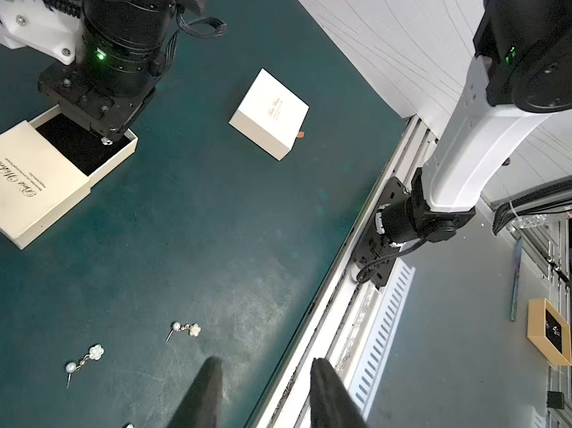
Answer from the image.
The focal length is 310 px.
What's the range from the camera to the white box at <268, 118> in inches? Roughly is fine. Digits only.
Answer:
17
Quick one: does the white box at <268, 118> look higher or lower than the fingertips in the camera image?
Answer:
higher
